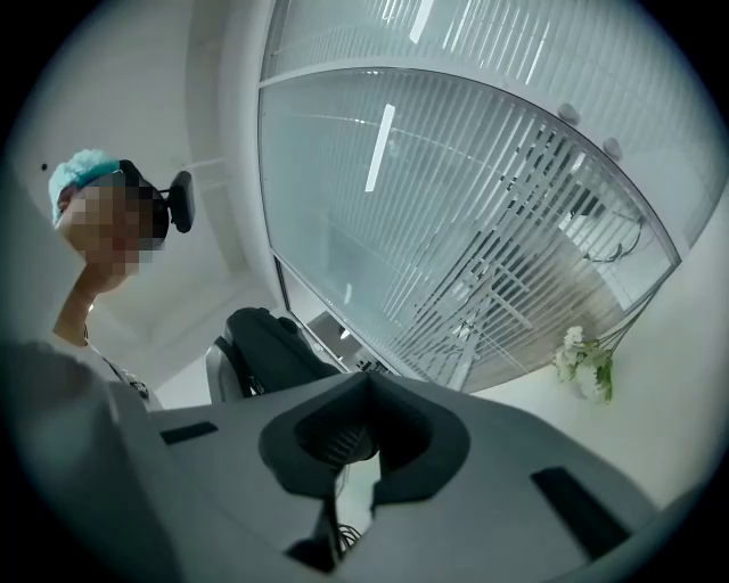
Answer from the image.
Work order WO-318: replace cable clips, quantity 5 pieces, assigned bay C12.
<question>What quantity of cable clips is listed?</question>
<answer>5 pieces</answer>
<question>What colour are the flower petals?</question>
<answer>White</answer>
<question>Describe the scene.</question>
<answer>A fisheye view shows a bright room with a large glass partition and slatted blinds. A person with a pixelated face and a dark device on their head is on the left, and white flowers with green leaves are on the right. Grey and black equipment fills the foreground.</answer>
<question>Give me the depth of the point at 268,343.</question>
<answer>Approximately 10.3 centimeters</answer>
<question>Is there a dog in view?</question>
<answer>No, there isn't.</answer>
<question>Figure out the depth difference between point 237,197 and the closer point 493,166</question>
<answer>Approximately 97.3 centimeters</answer>
